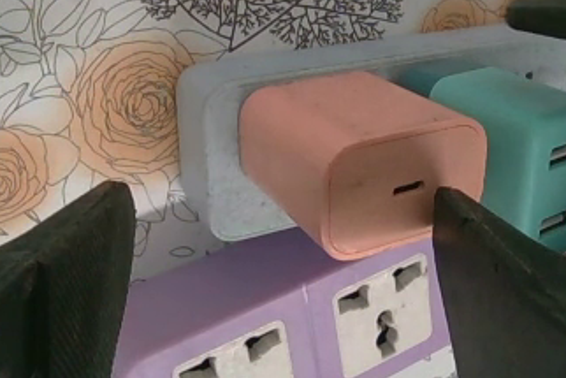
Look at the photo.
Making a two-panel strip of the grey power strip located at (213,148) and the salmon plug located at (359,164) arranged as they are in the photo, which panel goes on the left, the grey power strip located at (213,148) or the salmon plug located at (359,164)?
the grey power strip
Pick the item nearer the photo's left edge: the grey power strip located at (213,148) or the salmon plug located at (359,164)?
the grey power strip
